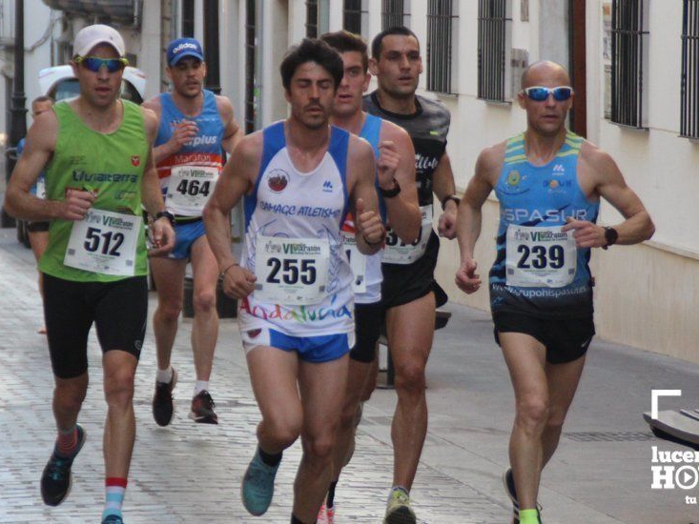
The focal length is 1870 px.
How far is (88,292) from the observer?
25.7ft

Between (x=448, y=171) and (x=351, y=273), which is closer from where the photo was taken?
(x=351, y=273)

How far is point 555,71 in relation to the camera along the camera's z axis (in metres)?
7.73

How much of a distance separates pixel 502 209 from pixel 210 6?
1017 centimetres

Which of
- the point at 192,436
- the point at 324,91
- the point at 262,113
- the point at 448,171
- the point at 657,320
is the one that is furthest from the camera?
the point at 262,113

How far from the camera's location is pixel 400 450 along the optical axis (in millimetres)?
7844

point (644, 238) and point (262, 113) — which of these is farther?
point (262, 113)

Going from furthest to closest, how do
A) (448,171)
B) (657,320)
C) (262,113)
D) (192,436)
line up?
(262,113) > (657,320) > (192,436) > (448,171)

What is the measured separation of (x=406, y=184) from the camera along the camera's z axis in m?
7.45

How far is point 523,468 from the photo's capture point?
7374 millimetres

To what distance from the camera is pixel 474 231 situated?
817 cm

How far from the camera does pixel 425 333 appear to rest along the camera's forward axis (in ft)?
26.3

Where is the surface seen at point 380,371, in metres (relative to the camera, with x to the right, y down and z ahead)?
(0.21, 0.73, 12.62)

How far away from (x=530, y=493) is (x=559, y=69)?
1.77 meters

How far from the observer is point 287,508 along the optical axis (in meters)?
8.30

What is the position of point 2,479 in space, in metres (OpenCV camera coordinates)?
(-1.61, 1.01, 8.68)

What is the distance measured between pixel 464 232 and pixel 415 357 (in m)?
0.63

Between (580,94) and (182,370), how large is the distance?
4.28 meters

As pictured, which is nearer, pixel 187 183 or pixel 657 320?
pixel 187 183

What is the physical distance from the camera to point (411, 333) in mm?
7972

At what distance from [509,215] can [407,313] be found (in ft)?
2.14

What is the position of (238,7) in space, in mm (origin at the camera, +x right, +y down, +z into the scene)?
(-1789, -4124, 30314)

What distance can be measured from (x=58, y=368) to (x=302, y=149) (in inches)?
69.9
